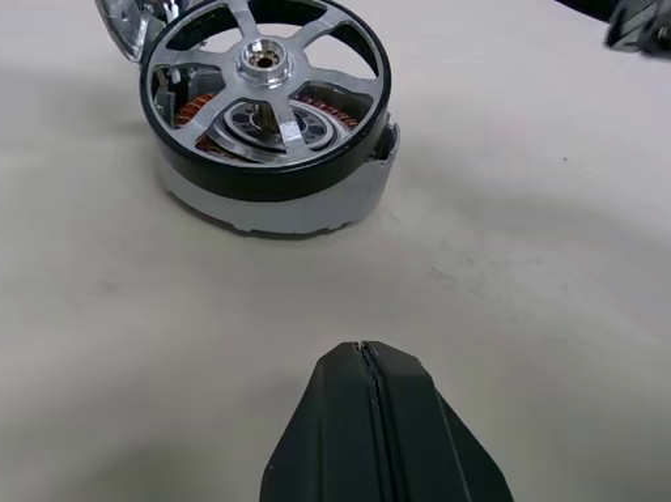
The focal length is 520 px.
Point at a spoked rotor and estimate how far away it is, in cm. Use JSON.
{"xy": [266, 79], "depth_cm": 17.4}
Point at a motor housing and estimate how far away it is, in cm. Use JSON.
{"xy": [271, 195], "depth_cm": 17.9}
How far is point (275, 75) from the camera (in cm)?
17.5
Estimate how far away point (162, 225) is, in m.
0.187
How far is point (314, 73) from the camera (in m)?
0.178
